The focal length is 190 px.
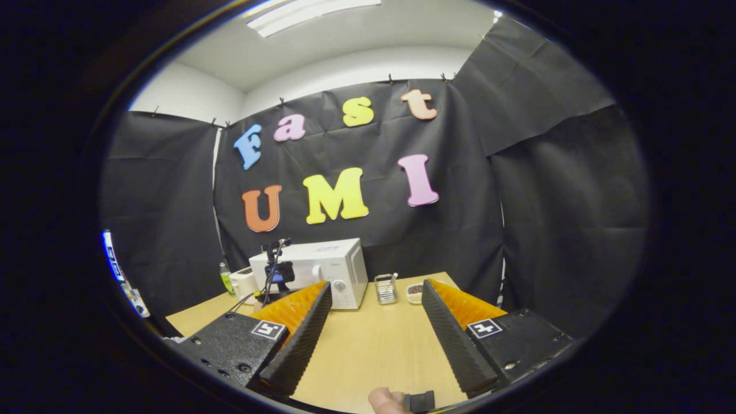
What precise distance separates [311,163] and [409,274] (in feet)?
2.894

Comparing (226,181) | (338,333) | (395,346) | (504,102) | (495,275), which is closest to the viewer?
(395,346)

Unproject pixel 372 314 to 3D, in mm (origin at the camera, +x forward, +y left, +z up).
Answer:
(520, -11, -389)

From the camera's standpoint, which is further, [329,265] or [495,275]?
[495,275]

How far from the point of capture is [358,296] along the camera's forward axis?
60.4 centimetres

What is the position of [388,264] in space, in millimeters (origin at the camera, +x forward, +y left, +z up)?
(913, -103, -314)

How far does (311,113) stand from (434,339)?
1.378 metres

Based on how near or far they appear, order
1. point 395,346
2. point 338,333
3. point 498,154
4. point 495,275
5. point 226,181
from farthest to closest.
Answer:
point 226,181 → point 495,275 → point 498,154 → point 338,333 → point 395,346

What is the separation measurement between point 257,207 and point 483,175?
133.6cm

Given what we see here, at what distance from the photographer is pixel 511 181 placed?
27.53 inches

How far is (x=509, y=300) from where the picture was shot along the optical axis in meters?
0.721

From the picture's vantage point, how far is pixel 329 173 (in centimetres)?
98.7

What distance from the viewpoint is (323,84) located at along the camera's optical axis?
1049mm

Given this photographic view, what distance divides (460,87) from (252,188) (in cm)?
155.8

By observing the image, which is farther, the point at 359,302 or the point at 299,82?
the point at 299,82

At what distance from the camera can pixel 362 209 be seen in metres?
0.946

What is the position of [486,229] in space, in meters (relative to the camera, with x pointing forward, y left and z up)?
(0.857, -0.641, -0.115)

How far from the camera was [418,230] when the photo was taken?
907 millimetres

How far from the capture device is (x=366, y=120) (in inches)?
38.33

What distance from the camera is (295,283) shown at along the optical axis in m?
0.551

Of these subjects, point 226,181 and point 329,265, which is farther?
point 226,181

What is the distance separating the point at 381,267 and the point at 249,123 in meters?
1.464

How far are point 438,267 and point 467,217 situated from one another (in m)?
0.339
